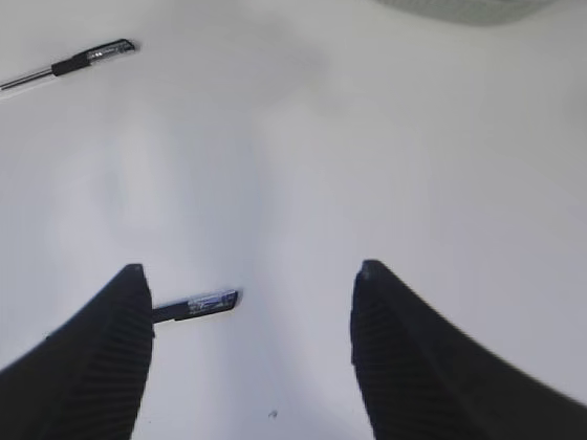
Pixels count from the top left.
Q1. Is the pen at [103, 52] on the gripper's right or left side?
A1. left

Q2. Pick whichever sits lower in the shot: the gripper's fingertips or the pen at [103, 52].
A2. the gripper's fingertips

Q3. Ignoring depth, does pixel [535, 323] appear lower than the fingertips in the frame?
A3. yes

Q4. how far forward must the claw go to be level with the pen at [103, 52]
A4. 31.8 cm

